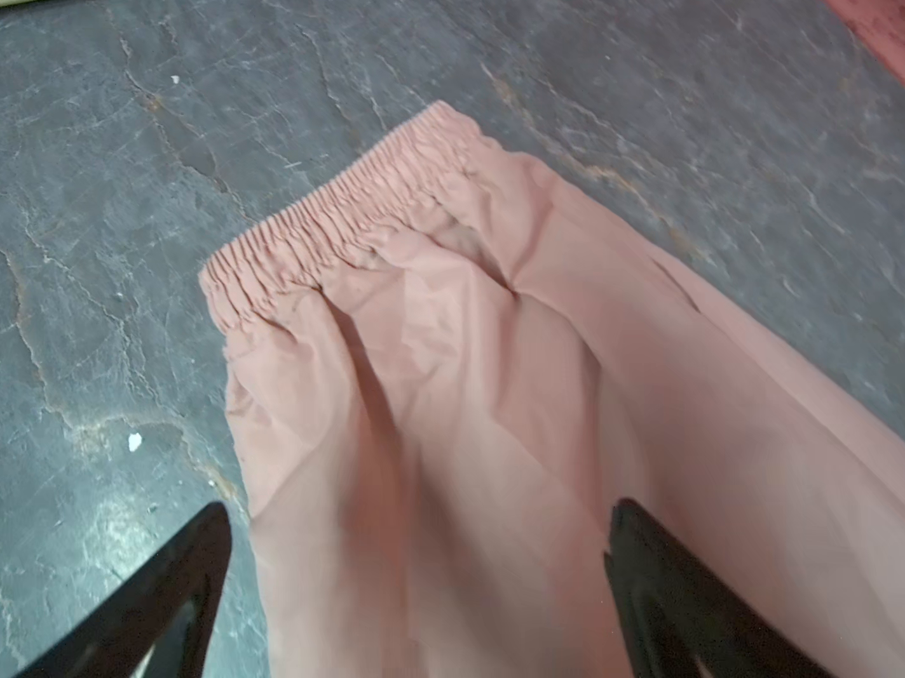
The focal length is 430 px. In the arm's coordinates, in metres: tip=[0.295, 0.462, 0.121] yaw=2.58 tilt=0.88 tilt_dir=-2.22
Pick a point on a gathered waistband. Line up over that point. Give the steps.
Gathered waistband: at (278, 258)
Spot straight below the gripper: (387, 511)
Offset right in the picture ≈ -0.047 m
Offset up in the picture ≈ 0.090 m
Picture right, in the arm's axes = (cos(yaw), sin(yaw)) = (cos(2.58), sin(2.58)) = (-0.846, 0.533)
Picture up, in the arm's axes = (-sin(yaw), cos(yaw)) = (-0.533, -0.846)
Move = offset right × picture right + offset up × picture up = -0.047 × (-0.846, 0.533) + 0.090 × (-0.533, -0.846) = (-0.008, -0.101) m
Goal = tip + move = (0.295, 0.462) + (-0.008, -0.101) = (0.287, 0.361) m
Length of the move = √((-0.008)² + (-0.101)²) = 0.101 m
Lined up already (within 0.02 m)? 0.101 ≥ 0.02, so no
